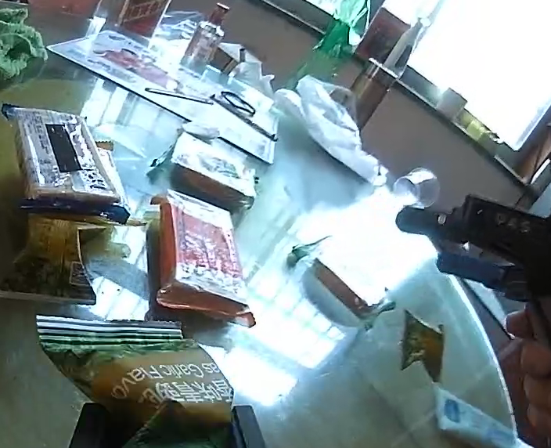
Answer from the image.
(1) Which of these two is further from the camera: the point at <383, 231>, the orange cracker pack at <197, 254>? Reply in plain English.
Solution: Of the point at <383, 231> and the orange cracker pack at <197, 254>, the more remote from the camera is the point at <383, 231>.
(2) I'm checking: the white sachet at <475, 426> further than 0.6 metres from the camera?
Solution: No.
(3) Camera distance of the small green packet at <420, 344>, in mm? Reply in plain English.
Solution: The camera sees the small green packet at <420, 344> at a depth of 400 millimetres.
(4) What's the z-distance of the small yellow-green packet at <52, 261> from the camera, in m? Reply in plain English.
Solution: The small yellow-green packet at <52, 261> has a depth from the camera of 0.234 metres.
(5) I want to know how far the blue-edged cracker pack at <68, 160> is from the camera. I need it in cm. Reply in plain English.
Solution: The camera sees the blue-edged cracker pack at <68, 160> at a depth of 28.7 centimetres.
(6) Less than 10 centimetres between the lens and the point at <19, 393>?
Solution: No.
